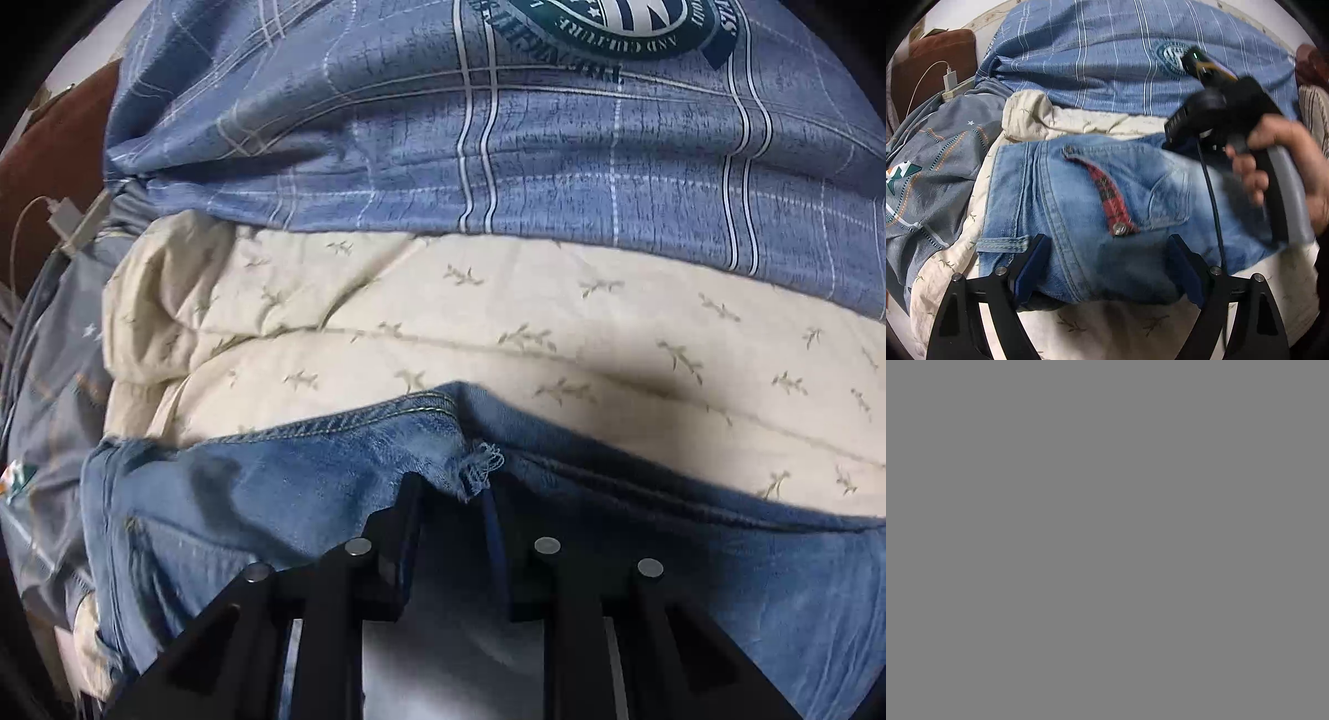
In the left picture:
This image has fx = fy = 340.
1. What's the distance from my viewpoint to the spot at column 487, row 202? Measure in cm. Leave out the unit.
17.4
2. What's the distance from my viewpoint to the spot at column 703, row 203? Measure in cm. Leave out the unit.
12.7
3. What's the distance from my viewpoint to the spot at column 697, row 287? Measure in cm. Leave out the unit.
13.7
4. What's the distance from my viewpoint to the spot at column 517, row 109? Measure in cm. Leave out the unit.
13.5
5. What's the distance from my viewpoint to the spot at column 502, row 501? Measure in cm. Leave out the unit.
9.5
6. What's the distance from my viewpoint to the spot at column 326, row 493? Measure in cm. Leave out the unit.
11.8
